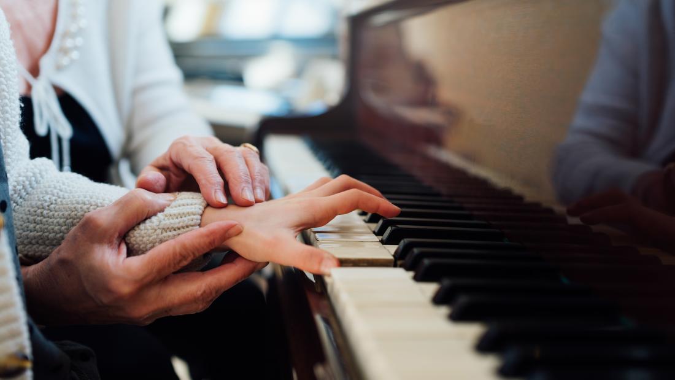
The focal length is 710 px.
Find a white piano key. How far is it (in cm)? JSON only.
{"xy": [358, 253], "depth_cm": 45.0}
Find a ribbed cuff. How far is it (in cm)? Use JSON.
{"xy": [167, 223], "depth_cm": 46.4}
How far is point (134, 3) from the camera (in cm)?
74.5
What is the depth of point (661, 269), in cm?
40.8
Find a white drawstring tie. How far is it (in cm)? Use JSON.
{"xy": [49, 116], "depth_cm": 61.9}
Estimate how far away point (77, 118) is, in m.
0.681
